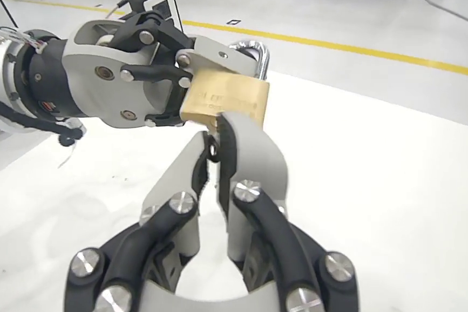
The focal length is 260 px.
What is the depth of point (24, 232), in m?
0.351
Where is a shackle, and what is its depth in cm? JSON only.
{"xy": [256, 53], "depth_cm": 17.1}
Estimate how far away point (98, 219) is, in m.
0.344
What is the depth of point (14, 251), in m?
0.331
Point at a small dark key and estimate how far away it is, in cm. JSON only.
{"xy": [209, 148], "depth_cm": 11.7}
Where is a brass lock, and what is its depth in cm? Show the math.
Position in the image: (225, 100)
Edge pixels: (190, 86), (269, 85)
Span in pixels = sqrt((269 - 190)^2 + (86 - 85)^2) = 79 px
Physical span: about 4.6 cm
Distance = focal length * physical span / span in pixels = 260 * 4.6 / 79 = 15.1 cm
